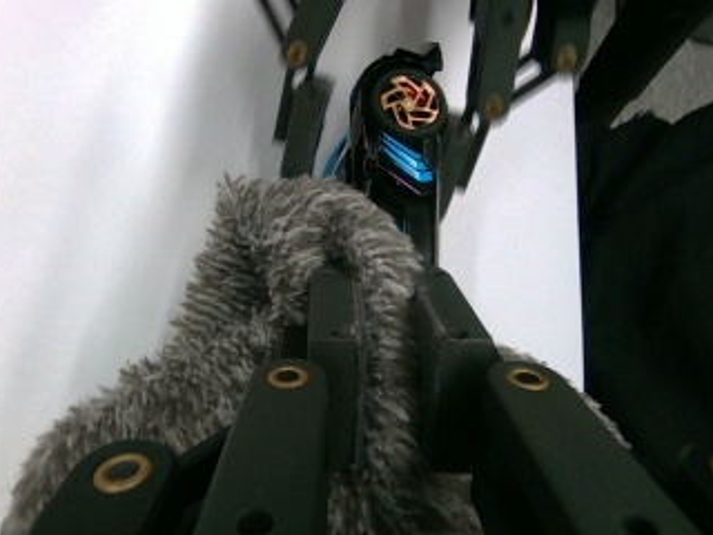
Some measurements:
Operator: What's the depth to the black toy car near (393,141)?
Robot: Approx. 12.7 cm.
